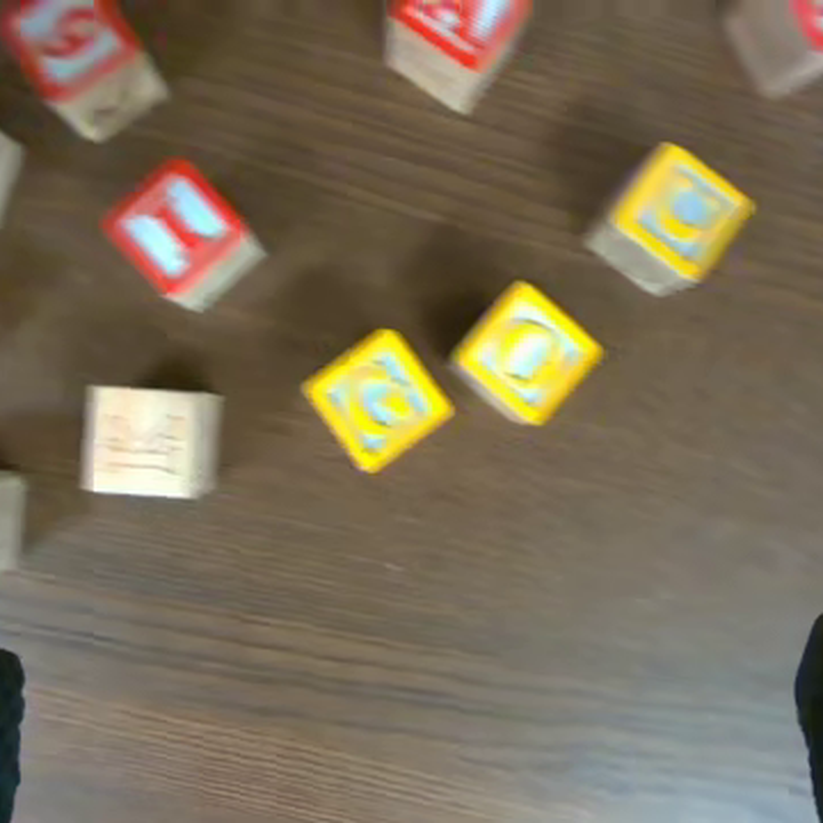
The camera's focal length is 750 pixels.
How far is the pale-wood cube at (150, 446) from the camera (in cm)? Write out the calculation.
True size: about 2.9 cm
Edges: (147, 494), (155, 391)
Size in the image = sqrt((155 - 147)^2 + (494 - 391)^2) = 103 px
Depth = focal length * true size / size in the image = 750 * 2.9 / 103 = 21.1 cm
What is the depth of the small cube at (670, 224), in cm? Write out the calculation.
True size: about 3.7 cm
Edges: (631, 277), (710, 171)
Size in the image = sqrt((710 - 631)^2 + (277 - 171)^2) = 132 px
Depth = focal length * true size / size in the image = 750 * 3.7 / 132 = 21.0 cm
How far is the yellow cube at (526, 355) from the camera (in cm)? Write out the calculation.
True size: about 3.2 cm
Edges: (489, 399), (562, 314)
Size in the image = sqrt((562 - 489)^2 + (399 - 314)^2) = 112 px
Depth = focal length * true size / size in the image = 750 * 3.2 / 112 = 21.4 cm
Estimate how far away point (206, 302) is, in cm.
23.9
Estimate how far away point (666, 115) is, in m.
0.25
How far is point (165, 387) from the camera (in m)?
0.24
